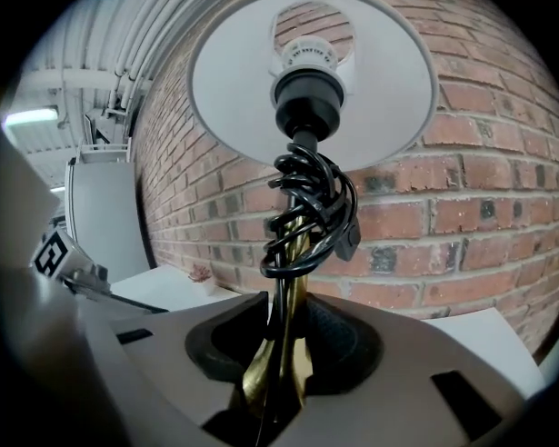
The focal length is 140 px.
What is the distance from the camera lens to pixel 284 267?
79 millimetres

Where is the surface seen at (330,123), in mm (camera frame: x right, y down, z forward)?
(37, -75, 85)

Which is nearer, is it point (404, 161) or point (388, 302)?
point (404, 161)

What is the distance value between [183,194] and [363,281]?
1.803ft

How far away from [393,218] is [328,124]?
14.9 cm

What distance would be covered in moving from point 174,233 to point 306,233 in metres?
0.64

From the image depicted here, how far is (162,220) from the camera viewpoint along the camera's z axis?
59.9 centimetres

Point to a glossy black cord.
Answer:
[310,204]

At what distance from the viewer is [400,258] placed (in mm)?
151

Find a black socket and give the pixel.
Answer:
(308,97)

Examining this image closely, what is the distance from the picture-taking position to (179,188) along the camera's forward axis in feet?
1.40

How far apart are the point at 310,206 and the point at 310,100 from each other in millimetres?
76

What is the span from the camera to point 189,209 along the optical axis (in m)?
0.41

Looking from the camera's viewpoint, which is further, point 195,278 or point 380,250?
point 195,278

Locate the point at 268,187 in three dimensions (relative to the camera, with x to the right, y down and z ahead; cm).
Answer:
(-2.0, -6.4, 23.9)

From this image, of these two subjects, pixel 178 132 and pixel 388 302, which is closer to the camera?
pixel 388 302

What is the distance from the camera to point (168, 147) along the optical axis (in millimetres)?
456

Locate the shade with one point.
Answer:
(391, 82)

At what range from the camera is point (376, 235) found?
0.17 metres

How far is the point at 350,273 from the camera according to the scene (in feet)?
0.63
